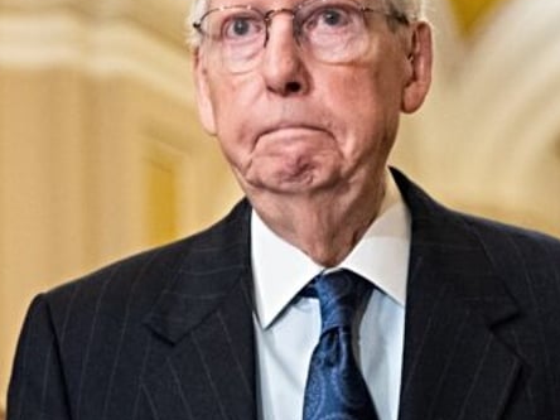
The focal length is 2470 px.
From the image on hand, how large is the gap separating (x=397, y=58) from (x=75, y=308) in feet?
1.48

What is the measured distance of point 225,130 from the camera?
2625 mm

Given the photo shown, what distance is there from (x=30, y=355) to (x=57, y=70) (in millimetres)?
8096

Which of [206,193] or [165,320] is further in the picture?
[206,193]

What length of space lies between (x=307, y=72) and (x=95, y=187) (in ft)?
27.0

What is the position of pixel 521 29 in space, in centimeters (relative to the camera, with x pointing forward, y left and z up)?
(1475, -144, 108)

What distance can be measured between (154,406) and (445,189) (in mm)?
12648

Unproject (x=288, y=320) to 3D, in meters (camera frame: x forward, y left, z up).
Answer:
(2.66, -0.01, -0.12)

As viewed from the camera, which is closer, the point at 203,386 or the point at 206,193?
the point at 203,386

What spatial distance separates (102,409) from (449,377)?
37cm

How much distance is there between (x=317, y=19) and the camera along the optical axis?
2.62 m

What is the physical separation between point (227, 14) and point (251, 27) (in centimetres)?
3

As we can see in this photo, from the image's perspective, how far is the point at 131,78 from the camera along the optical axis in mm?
11012

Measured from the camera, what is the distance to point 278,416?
261 cm

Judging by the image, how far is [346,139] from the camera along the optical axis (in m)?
2.62

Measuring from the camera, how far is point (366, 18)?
8.75 ft

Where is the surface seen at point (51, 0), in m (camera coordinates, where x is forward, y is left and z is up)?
(10.63, 0.98, 0.90)

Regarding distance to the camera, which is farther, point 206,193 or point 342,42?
point 206,193

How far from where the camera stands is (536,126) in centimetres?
1550

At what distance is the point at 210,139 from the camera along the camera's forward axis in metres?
11.9

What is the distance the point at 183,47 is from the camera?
1161 centimetres
